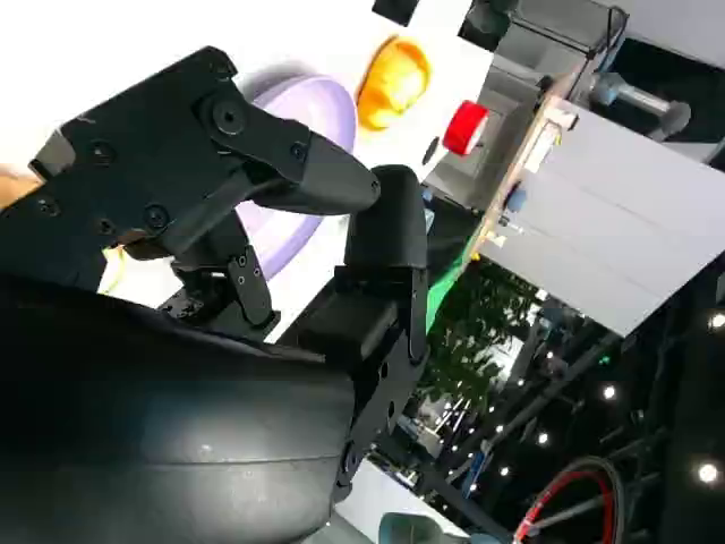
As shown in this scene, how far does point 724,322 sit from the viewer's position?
303.1cm

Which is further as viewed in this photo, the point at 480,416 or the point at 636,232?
the point at 480,416

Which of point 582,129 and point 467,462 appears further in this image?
point 467,462

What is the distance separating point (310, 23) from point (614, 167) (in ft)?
7.279

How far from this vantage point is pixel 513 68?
216.3 cm

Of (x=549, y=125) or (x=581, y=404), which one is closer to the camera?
(x=549, y=125)

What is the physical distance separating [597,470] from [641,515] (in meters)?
0.545

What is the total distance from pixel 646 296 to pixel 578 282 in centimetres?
34.5

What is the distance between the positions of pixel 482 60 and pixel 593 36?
6.065 feet

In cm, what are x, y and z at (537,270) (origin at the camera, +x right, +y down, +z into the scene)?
(104.7, -3.8, 265.8)

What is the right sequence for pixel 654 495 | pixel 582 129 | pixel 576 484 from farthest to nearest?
pixel 576 484
pixel 654 495
pixel 582 129

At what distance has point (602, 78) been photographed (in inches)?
86.05

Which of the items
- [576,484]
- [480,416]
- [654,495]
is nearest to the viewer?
[654,495]

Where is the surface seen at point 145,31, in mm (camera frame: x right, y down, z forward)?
(-102, -115, 206)

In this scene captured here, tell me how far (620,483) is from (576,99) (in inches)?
107.73

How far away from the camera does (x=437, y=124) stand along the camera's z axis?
0.718 m

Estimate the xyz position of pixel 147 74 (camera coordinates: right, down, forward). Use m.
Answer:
(-0.107, -0.101, 0.219)

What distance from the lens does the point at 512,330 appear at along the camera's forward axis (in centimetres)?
429.8

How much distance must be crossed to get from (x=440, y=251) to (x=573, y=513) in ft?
11.981

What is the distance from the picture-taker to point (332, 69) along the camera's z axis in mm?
365

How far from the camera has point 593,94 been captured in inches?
87.18

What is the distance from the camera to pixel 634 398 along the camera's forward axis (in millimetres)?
3835

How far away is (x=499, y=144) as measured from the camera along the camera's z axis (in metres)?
2.238
